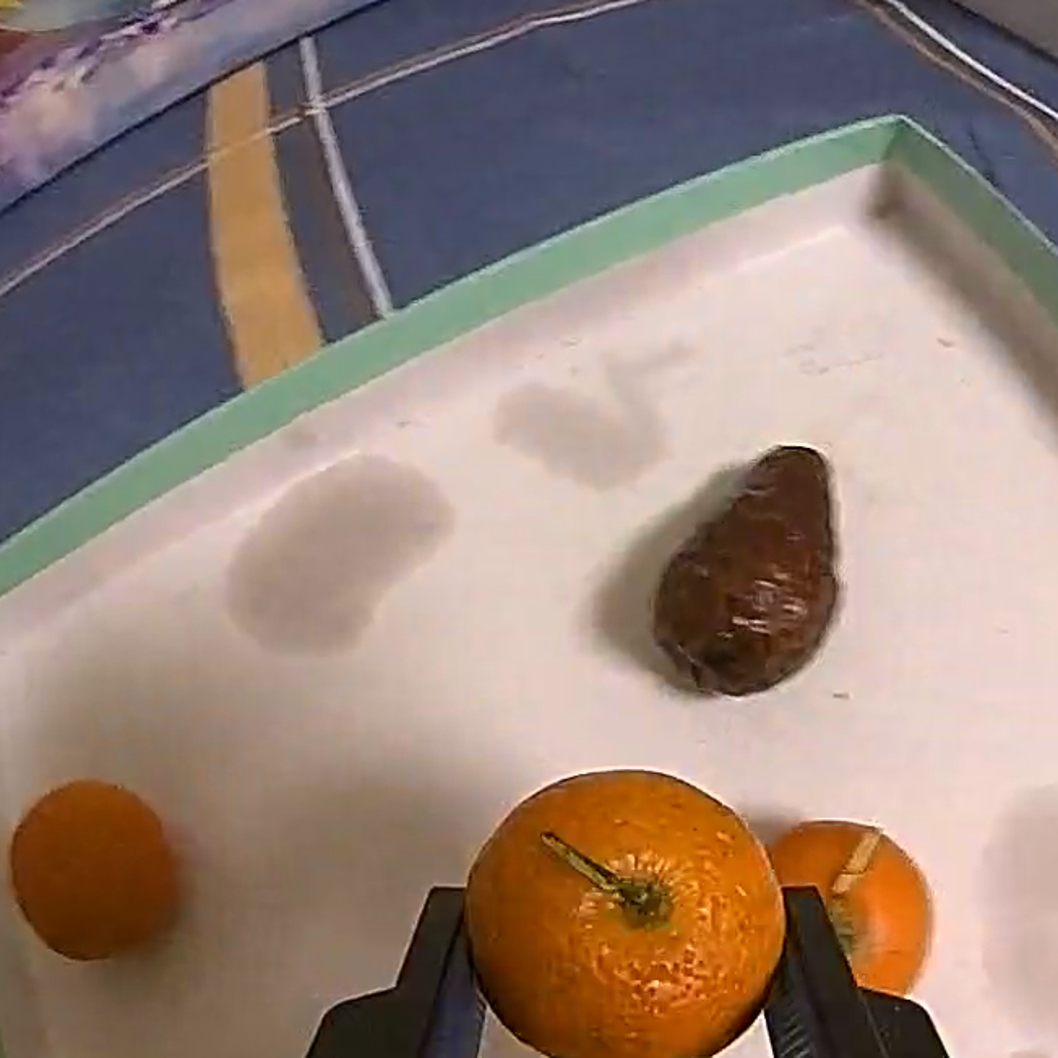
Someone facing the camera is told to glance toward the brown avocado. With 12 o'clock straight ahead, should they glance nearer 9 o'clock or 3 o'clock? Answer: 9 o'clock
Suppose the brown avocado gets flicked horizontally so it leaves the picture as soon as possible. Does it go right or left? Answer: Right
